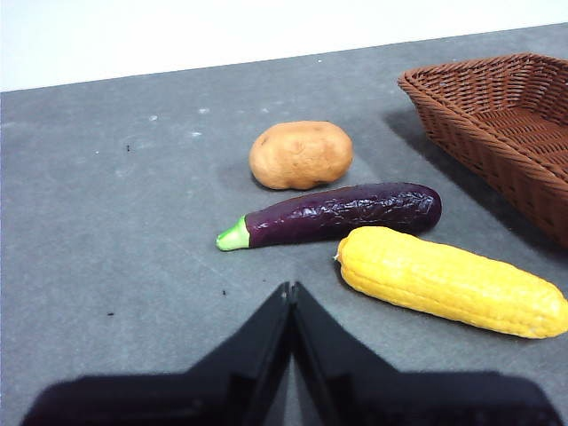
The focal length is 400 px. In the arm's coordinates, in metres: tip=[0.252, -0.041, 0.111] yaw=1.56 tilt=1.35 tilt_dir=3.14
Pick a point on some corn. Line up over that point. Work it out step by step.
Corn: at (448, 280)
Going straight down, the gripper lands: below the picture
Error right in the picture ≈ 0.087 m
Error up in the picture ≈ 0.072 m
Picture right, in the arm's axes = (cos(yaw), sin(yaw)) = (cos(1.56), sin(1.56)) = (0.011, 1.000)
Picture up, in the arm's axes = (-sin(yaw), cos(yaw)) = (-1.000, 0.011)
Move = error right × picture right + error up × picture up = 0.087 × (0.011, 1.000) + 0.072 × (-1.000, 0.011) = (-0.071, 0.088) m
Target = tip + move = (0.252, -0.041) + (-0.071, 0.088) = (0.181, 0.047) m
Length of the move = √((-0.071)² + 0.088²) = 0.113 m
Lined up to begin with (within 0.02 m)? 0.113 ≥ 0.02, so no
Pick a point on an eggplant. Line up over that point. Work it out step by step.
Eggplant: at (342, 214)
Going straight down, the gripper lands: below the picture
Error right in the picture ≈ 0.035 m
Error up in the picture ≈ 0.147 m
Picture right, in the arm's axes = (cos(yaw), sin(yaw)) = (cos(1.56), sin(1.56)) = (0.011, 1.000)
Picture up, in the arm's axes = (-sin(yaw), cos(yaw)) = (-1.000, 0.011)
Move = error right × picture right + error up × picture up = 0.035 × (0.011, 1.000) + 0.147 × (-1.000, 0.011) = (-0.147, 0.037) m
Target = tip + move = (0.252, -0.041) + (-0.147, 0.037) = (0.105, -0.004) m
Length of the move = √((-0.147)² + 0.037²) = 0.152 m
Lined up to begin with (within 0.02 m)? 0.152 ≥ 0.02, so no
